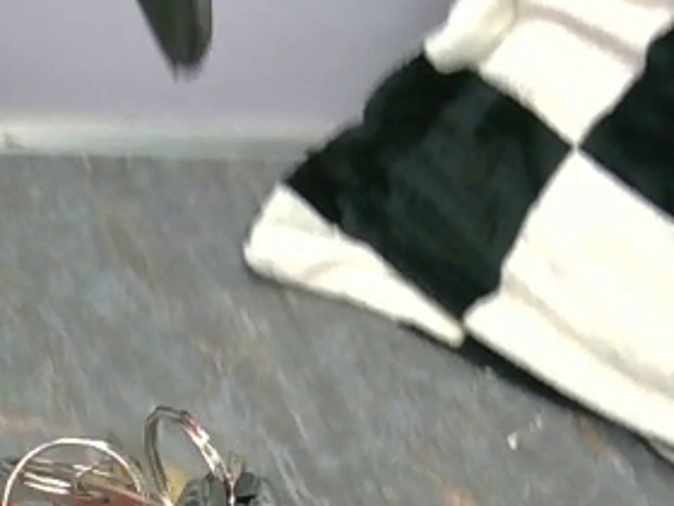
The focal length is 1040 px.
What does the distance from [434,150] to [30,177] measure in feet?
0.793

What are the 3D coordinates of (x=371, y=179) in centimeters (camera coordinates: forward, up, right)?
(64.5, 4.3, 1.9)

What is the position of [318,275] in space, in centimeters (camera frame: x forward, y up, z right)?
(61.3, -1.4, -1.2)

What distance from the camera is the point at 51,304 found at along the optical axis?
22.09 inches

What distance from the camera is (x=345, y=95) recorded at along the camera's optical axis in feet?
2.560

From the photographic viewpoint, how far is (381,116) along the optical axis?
25.42 inches

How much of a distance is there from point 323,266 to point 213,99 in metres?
0.193

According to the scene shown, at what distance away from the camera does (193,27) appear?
0.606 feet

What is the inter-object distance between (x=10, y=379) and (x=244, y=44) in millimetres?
310

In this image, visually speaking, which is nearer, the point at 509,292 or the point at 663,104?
the point at 663,104

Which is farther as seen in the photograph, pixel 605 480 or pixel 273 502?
pixel 605 480

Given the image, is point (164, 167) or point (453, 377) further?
point (164, 167)

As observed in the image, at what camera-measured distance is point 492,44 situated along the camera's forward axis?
61.0 cm

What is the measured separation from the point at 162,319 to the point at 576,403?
242 millimetres

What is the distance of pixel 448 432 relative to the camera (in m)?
0.569

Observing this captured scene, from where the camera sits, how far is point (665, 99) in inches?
20.76

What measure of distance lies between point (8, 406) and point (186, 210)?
0.594ft

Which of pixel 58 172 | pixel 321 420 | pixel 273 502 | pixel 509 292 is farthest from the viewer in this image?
pixel 58 172

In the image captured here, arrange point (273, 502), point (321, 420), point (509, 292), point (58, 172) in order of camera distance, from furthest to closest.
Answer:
point (58, 172) > point (509, 292) > point (321, 420) > point (273, 502)

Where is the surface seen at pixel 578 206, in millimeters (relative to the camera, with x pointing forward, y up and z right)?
(555, 22, 123)

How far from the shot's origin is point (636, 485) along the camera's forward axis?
576mm

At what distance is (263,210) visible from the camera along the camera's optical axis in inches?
25.16

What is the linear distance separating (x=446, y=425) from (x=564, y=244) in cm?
11.5
